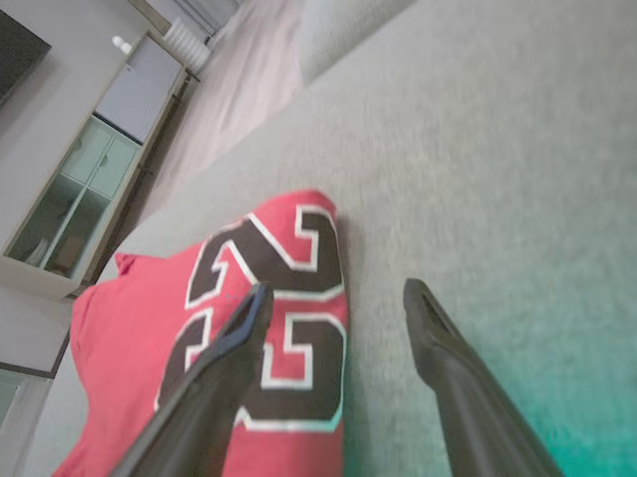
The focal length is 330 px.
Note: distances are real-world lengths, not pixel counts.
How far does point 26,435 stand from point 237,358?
2488 mm

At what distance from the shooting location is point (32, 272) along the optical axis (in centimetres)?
166.4

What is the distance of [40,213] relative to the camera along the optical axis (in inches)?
69.48

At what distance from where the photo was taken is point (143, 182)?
2.451 m

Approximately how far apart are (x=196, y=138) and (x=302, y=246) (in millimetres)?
2166

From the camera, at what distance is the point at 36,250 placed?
5.611 feet

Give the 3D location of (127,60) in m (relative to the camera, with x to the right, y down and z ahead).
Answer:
(-1.295, -1.206, 2.333)

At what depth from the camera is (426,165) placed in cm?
13.8

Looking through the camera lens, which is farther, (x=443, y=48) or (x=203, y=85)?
(x=203, y=85)

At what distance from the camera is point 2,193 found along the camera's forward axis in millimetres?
1859

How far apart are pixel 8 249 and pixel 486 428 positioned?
219.3 centimetres

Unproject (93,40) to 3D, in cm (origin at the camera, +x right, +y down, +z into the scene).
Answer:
(-168.6, -148.8, 258.1)

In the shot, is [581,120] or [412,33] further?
[412,33]

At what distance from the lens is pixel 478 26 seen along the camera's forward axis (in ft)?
0.537

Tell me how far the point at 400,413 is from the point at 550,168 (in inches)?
3.63

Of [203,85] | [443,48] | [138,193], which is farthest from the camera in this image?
[203,85]

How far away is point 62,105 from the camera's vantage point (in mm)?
2252

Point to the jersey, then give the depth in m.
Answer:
(127, 332), 0.172 m
